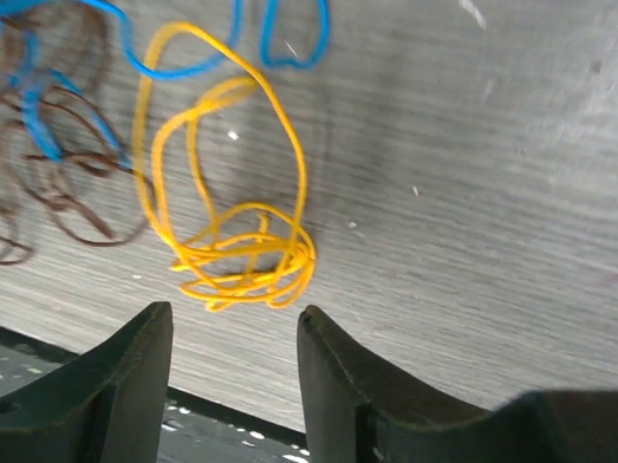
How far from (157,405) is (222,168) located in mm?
83

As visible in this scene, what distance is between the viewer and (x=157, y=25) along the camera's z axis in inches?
6.16

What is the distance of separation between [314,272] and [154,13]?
0.330ft

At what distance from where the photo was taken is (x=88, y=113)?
0.569 ft

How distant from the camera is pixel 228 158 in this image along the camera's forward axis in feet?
0.565

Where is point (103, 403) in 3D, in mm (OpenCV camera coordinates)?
(-33, 27, 77)

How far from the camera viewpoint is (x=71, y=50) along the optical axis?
165mm

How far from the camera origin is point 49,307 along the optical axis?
225mm

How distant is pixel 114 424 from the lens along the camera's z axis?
81 millimetres

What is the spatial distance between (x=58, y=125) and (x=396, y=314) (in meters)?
0.140

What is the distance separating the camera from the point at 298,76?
0.511ft

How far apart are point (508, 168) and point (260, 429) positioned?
0.155 meters

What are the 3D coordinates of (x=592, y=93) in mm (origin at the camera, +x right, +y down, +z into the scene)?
(72, -35, 144)

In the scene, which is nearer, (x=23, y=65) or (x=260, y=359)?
(x=23, y=65)

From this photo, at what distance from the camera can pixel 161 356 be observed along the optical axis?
0.424ft

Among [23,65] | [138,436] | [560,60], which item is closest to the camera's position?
[138,436]

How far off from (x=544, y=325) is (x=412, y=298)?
42 millimetres

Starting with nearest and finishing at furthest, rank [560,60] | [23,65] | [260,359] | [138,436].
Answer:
[138,436] → [560,60] → [23,65] → [260,359]

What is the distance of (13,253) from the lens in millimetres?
214

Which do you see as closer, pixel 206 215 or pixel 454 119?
pixel 454 119

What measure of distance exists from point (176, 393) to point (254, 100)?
0.480 ft

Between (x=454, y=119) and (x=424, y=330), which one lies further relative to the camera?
(x=424, y=330)

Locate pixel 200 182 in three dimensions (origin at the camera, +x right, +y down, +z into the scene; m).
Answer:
(-0.039, -0.017, 0.178)
